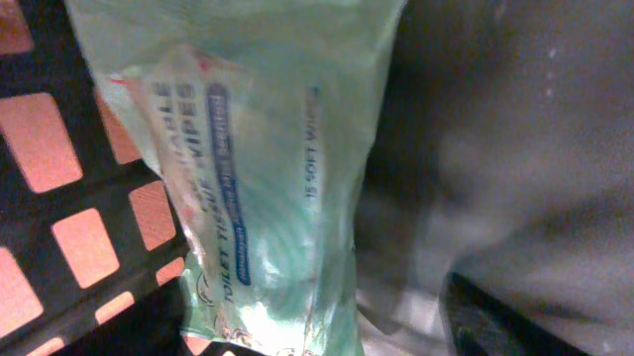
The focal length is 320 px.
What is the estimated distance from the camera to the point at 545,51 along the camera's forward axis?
65 mm

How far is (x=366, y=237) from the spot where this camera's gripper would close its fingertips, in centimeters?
2.6

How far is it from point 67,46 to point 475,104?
106 millimetres

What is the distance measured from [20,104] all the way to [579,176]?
13.6 centimetres

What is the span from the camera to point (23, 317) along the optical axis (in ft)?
0.308

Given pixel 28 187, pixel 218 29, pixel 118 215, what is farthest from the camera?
pixel 118 215

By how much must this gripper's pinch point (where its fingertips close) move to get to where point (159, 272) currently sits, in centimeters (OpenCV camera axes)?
(-6.2, 0.4, 3.3)

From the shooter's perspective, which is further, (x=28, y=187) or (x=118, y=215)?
(x=118, y=215)

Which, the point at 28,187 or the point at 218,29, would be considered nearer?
the point at 218,29

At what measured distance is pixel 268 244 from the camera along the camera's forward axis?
7.3 centimetres

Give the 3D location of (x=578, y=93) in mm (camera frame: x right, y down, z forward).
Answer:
(53, -17, 65)

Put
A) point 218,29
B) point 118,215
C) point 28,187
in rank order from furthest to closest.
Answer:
point 118,215
point 28,187
point 218,29

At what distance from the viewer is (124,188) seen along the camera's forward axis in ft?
0.355

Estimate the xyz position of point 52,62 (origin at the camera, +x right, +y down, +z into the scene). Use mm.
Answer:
(-70, -31, 84)

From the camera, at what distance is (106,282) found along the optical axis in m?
0.111

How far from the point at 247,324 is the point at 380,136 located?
0.064 m

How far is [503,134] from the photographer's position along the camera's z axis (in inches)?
2.95

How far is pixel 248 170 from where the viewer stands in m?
0.066

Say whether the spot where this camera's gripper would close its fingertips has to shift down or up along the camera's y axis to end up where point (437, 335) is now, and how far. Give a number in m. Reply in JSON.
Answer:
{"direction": "down", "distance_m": 0.020}

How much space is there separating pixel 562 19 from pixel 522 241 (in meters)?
0.052

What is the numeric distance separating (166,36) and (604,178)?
0.099m

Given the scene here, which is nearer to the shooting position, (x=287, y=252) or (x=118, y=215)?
(x=287, y=252)

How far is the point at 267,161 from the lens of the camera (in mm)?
64

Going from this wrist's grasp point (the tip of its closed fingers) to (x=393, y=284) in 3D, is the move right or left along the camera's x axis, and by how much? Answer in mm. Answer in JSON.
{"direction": "right", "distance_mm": 27}

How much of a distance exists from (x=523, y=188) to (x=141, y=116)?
0.306ft

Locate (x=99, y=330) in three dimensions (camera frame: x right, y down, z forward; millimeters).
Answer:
(-45, 32, 66)

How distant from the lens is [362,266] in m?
0.114
